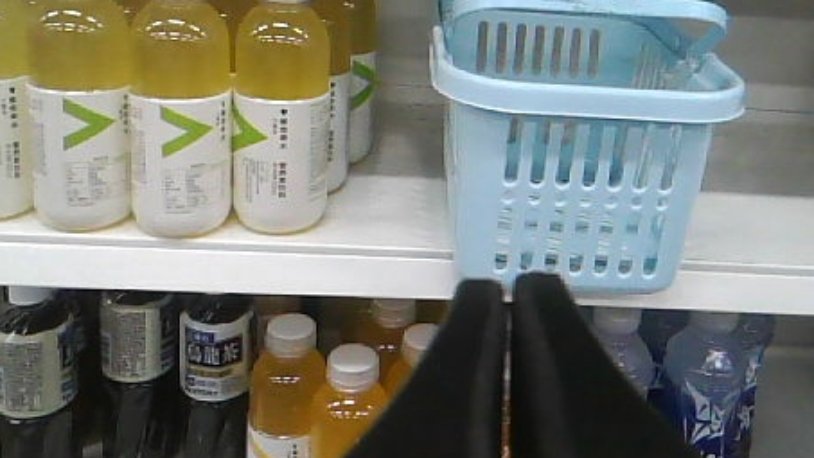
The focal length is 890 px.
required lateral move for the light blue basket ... right
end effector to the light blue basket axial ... 0.38 m
